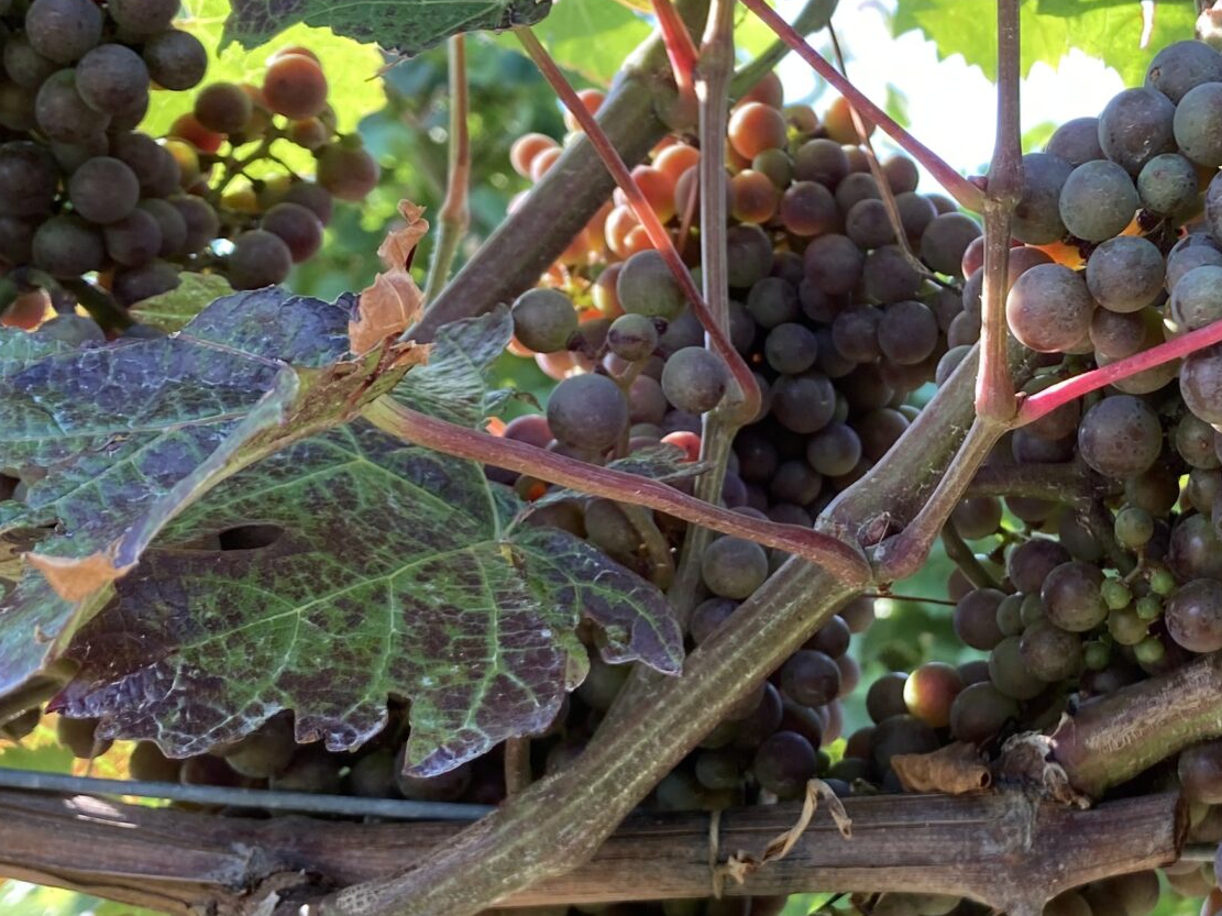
> What is the depth value of the green grape leaf at (67, 456)?
a: 1903 mm
b: 394 mm
c: 866 mm
b: 394 mm
> Is the red vine stem at (616, 488) nearer than 300 mm to the camera or not?
a: Yes
b: No
b: No
> More than 590 mm between the camera and the surface at (306, 580)?
a: No
b: Yes
a: No
